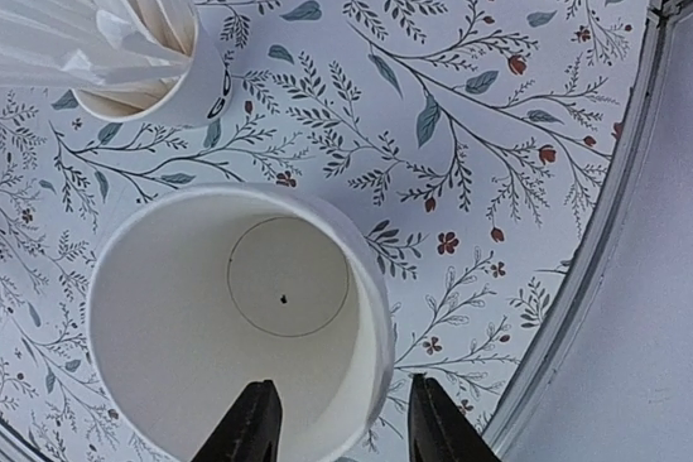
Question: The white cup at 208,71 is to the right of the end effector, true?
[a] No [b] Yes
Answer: [a]

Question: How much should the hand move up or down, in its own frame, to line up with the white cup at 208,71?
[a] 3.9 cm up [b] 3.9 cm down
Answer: [a]

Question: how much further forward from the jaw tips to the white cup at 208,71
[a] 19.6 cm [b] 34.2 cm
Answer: [a]

